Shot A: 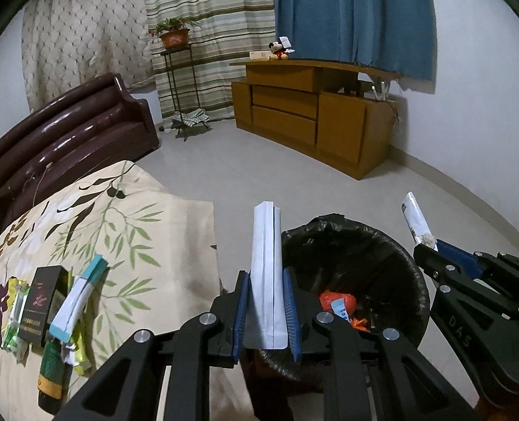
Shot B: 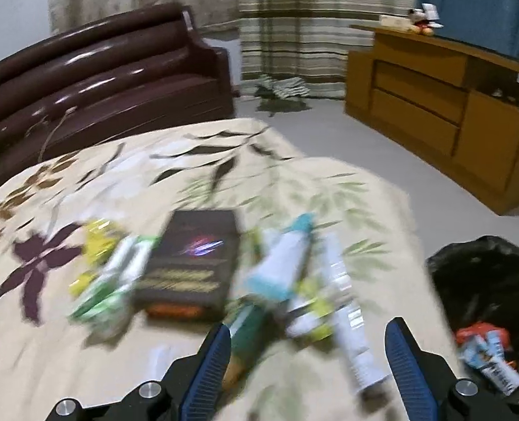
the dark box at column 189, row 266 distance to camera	19.0 cm
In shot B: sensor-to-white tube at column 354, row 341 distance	13.9 cm
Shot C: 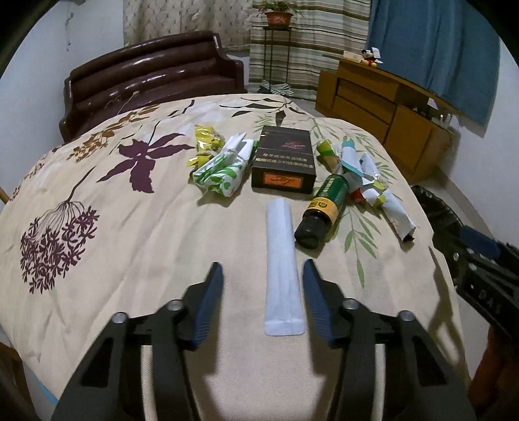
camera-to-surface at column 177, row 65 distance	160.7 cm
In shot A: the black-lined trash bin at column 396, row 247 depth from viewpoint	26.7 cm
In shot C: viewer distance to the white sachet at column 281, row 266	12.4 cm
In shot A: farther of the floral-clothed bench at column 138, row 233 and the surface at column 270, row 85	The surface at column 270, row 85
